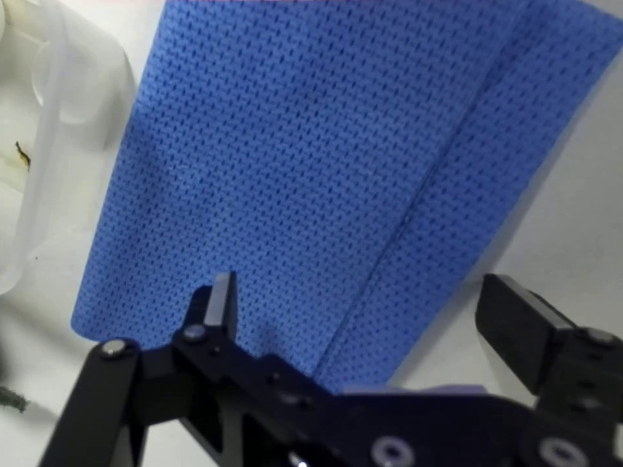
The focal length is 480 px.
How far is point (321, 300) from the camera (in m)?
0.186
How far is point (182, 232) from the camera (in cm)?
19.5
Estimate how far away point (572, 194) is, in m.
0.158
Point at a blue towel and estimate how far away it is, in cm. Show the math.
Pixel: (347, 123)
Edges: (128, 125), (511, 206)
Apparent size = sqrt((511 - 128)**2 + (206 - 125)**2) = 391 px
Real size ~ 14.1 cm
Distance from the camera = focal length * real size / apparent size = 480 * 14.1 / 391 = 17.3 cm
